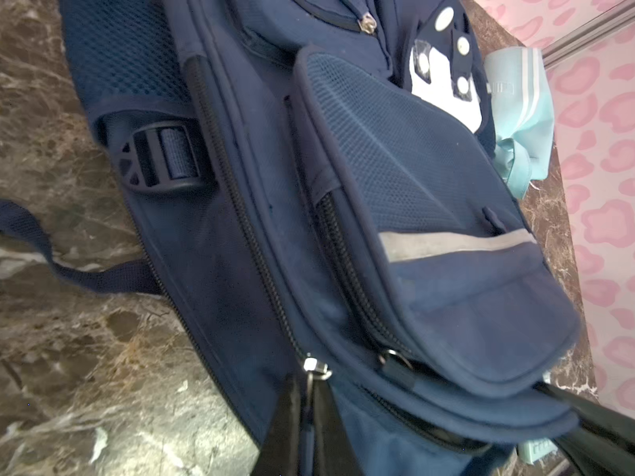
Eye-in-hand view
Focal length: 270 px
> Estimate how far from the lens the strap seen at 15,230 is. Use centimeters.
13.1cm or so.
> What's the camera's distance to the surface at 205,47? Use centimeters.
It's about 10.2cm away.
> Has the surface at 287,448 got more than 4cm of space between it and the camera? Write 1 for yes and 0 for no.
1
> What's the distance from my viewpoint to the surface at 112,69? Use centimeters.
Close to 11.0cm.
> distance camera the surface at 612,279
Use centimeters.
Looks like 57.6cm.
